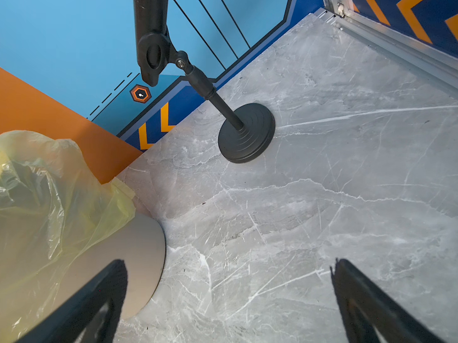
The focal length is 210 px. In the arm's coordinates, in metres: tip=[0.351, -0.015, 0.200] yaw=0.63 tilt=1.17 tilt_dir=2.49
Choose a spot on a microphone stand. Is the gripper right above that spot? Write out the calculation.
Microphone stand: at (246, 132)
Where the gripper would land: (326, 291)
Error right in the picture ≈ -0.072 m
Error up in the picture ≈ 0.221 m
Picture right, in the arm's axes = (cos(yaw), sin(yaw)) = (cos(0.63), sin(0.63)) = (0.808, 0.589)
Picture up, in the arm's axes = (-sin(yaw), cos(yaw)) = (-0.589, 0.808)
Move = error right * picture right + error up * picture up = -0.072 * (0.808, 0.589) + 0.221 * (-0.589, 0.808) = (-0.188, 0.136) m
Target = tip + move = (0.351, -0.015) + (-0.188, 0.136) = (0.163, 0.121) m
Distance to move = sqrt((-0.188)^2 + 0.136^2) = 0.232 m
Lined up (within 0.02 m)? 0.232 >= 0.02, so no
